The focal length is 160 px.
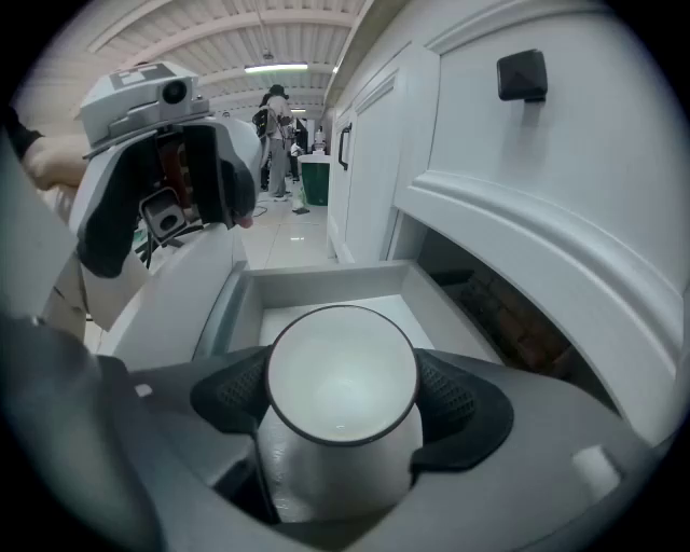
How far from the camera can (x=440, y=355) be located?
0.064m

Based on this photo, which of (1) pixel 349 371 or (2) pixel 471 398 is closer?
(2) pixel 471 398

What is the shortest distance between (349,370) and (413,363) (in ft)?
0.103

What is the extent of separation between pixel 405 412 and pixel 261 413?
0.228 ft

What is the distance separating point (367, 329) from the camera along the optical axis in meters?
0.082

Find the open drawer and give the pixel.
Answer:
(322, 284)

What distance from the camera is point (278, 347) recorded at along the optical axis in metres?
0.072

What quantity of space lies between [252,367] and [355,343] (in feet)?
0.163

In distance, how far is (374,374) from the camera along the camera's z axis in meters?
0.072

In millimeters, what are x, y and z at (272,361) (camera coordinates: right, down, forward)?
(-35, 41, 67)

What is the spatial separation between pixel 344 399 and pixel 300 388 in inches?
0.83

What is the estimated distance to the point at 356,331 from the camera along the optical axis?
0.082 metres

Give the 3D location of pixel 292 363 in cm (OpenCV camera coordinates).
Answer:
(-2.5, 4.2, 6.9)

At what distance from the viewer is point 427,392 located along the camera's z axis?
0.064m

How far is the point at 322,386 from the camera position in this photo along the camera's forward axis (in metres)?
0.068

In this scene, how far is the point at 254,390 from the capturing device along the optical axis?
6.0 centimetres
